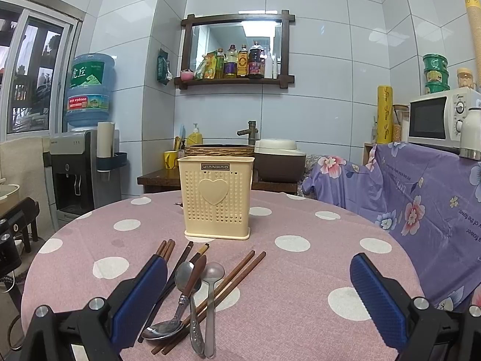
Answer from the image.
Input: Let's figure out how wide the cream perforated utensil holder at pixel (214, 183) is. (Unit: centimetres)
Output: 13.1 centimetres
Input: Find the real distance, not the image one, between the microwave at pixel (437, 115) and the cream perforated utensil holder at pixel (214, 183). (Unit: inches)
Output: 37.8 inches
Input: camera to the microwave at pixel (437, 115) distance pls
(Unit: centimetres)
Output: 70.9 centimetres
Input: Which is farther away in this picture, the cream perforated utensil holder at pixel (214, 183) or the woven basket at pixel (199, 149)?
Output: the woven basket
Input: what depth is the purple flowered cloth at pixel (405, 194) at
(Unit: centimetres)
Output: 82.3 centimetres
